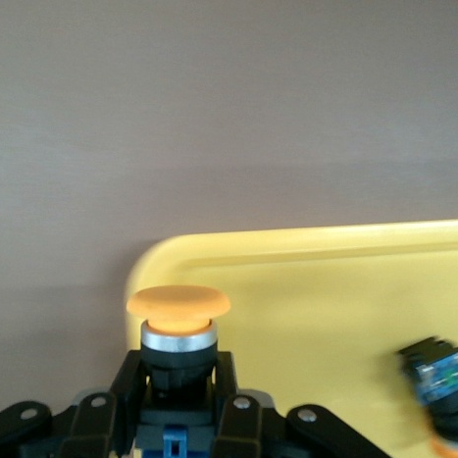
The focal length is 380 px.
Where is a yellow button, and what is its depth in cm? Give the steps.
Position in the image: (179, 309)
Opposite edges: (127, 310), (228, 310)
Apparent size = 228 − 127 = 101 px
Physical size ≈ 3.8 cm
Distance = focal length × physical size ÷ apparent size = 380 × 3.8 ÷ 101 = 14.3 cm
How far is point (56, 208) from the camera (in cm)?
23.8
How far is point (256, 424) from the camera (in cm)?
10.7
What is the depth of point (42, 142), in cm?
23.5
